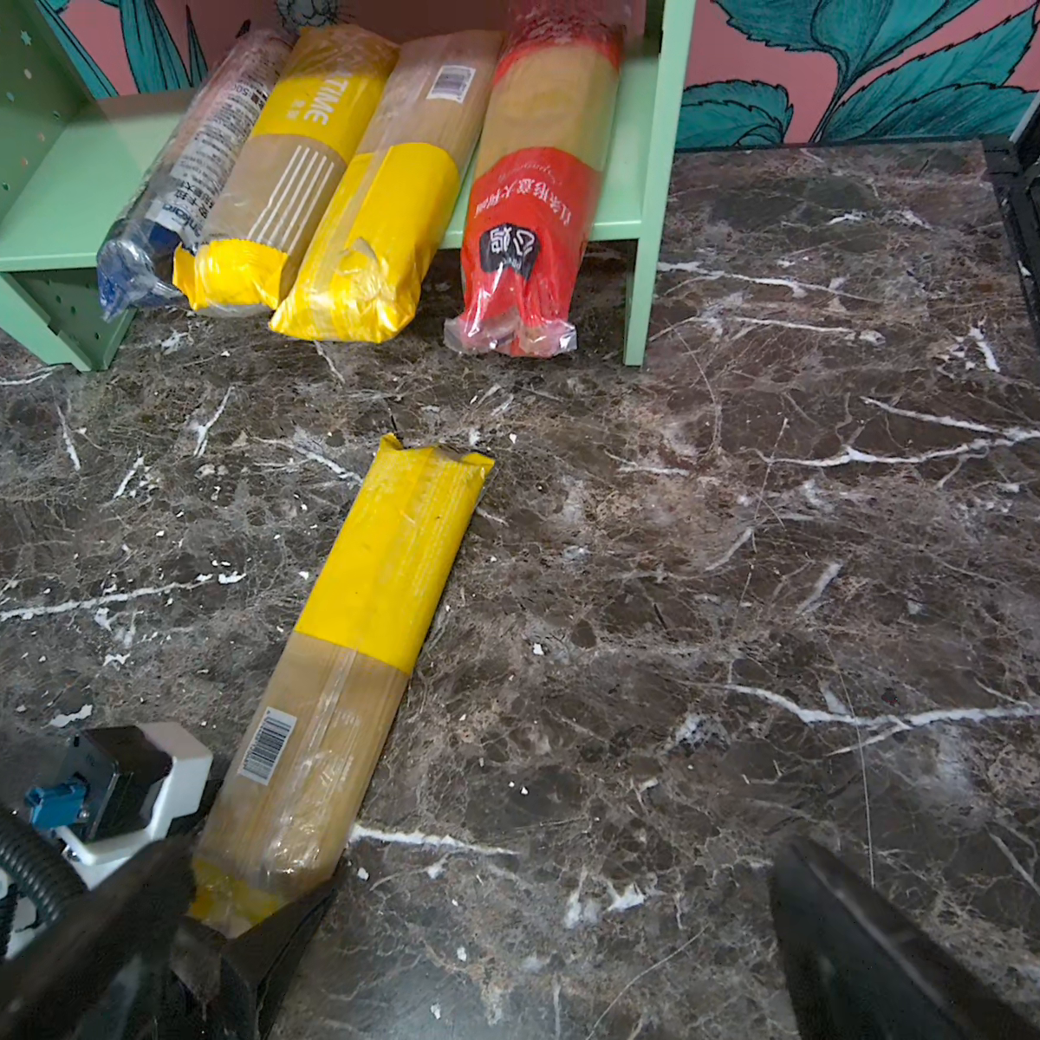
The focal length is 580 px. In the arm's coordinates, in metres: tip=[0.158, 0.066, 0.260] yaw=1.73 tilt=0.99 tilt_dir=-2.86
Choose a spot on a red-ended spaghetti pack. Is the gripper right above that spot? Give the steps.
Red-ended spaghetti pack: pixel (533, 200)
Spot straight below the gripper: (553, 881)
Gap right in the picture: about 0.018 m, after correcting for the viewing angle (in raw pixels, the point is left of the landing spot)
Gap up in the picture: about 0.284 m
Picture right, in the arm's axes = (cos(yaw), sin(yaw)) = (cos(1.73), sin(1.73)) = (-0.159, 0.987)
Picture up, in the arm's axes = (-sin(yaw), cos(yaw)) = (-0.987, -0.159)
Move = gap right * picture right + gap up * picture up = 0.018 * (-0.159, 0.987) + 0.284 * (-0.987, -0.159) = (-0.283, -0.027) m
Goal = tip + move = (0.158, 0.066) + (-0.283, -0.027) = (-0.125, 0.039) m
Distance to move = sqrt((-0.283)^2 + (-0.027)^2) = 0.284 m
Lined up (within 0.02 m)? 0.284 >= 0.02, so no
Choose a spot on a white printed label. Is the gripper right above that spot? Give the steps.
White printed label: pixel (273, 731)
Spot straight below the gripper: (553, 881)
Gap right in the picture: about -0.160 m
Gap up in the picture: about 0.075 m
Picture right, in the arm's axes = (cos(yaw), sin(yaw)) = (cos(1.73), sin(1.73)) = (-0.159, 0.987)
Picture up, in the arm's axes = (-sin(yaw), cos(yaw)) = (-0.987, -0.159)
Move = gap right * picture right + gap up * picture up = -0.160 * (-0.159, 0.987) + 0.075 * (-0.987, -0.159) = (-0.049, -0.170) m
Goal = tip + move = (0.158, 0.066) + (-0.049, -0.170) = (0.109, -0.104) m
Distance to move = sqrt((-0.049)^2 + (-0.170)^2) = 0.177 m
Lined up (within 0.02 m)? 0.177 >= 0.02, so no
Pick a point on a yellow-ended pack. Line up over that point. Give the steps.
Yellow-ended pack: pixel (354, 297)
Spot straight below the gripper: (553, 881)
Gap right in the picture: about -0.081 m
Gap up in the picture: about 0.258 m
Picture right, in the arm's axes = (cos(yaw), sin(yaw)) = (cos(1.73), sin(1.73)) = (-0.159, 0.987)
Picture up, in the arm's axes = (-sin(yaw), cos(yaw)) = (-0.987, -0.159)
Move = gap right * picture right + gap up * picture up = -0.081 * (-0.159, 0.987) + 0.258 * (-0.987, -0.159) = (-0.242, -0.121) m
Goal = tip + move = (0.158, 0.066) + (-0.242, -0.121) = (-0.084, -0.055) m
Distance to move = sqrt((-0.242)^2 + (-0.121)^2) = 0.271 m
Lined up before the move (within 0.02 m)? 0.271 >= 0.02, so no
